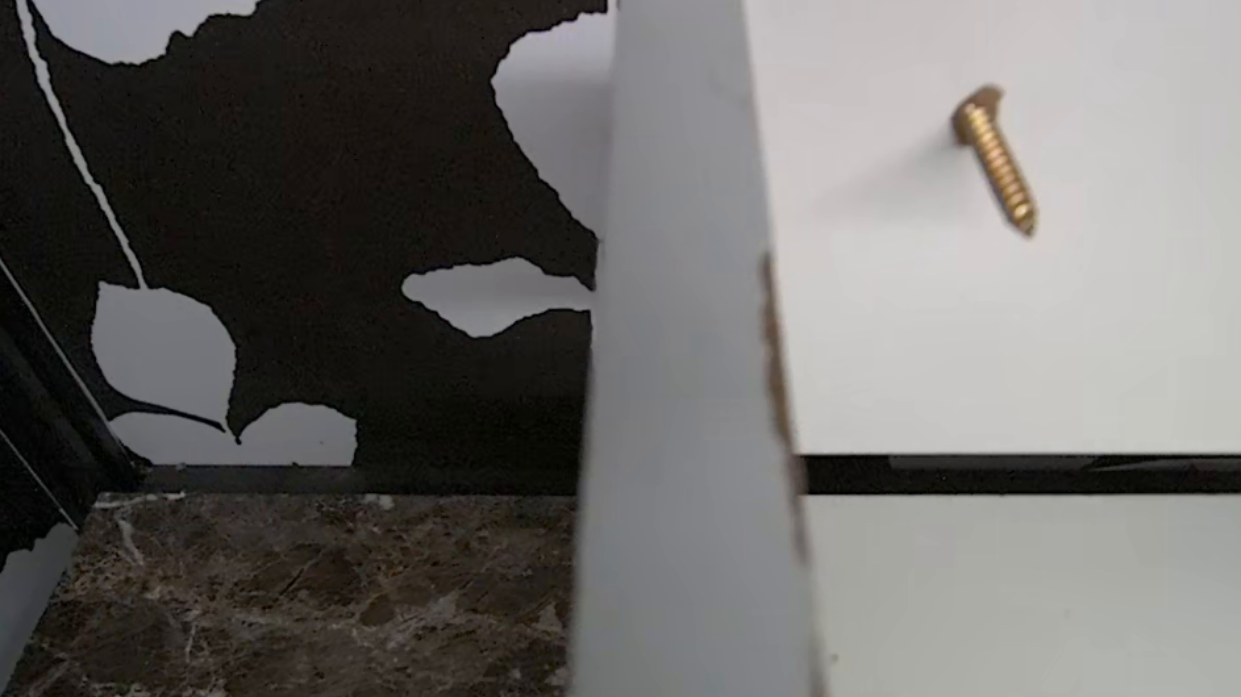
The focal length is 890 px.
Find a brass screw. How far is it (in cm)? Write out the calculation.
Position in the image: (998, 161)
Edges: (972, 94), (1013, 230)
Apparent size = √((1013 - 972)² + (230 - 94)²) = 142 px
True size ≈ 1.6 cm
Distance from the camera = focal length × true size / apparent size = 890 × 1.6 / 142 = 10.0 cm
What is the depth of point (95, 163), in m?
0.382
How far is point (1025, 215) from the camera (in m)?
0.104
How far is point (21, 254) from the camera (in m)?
0.417
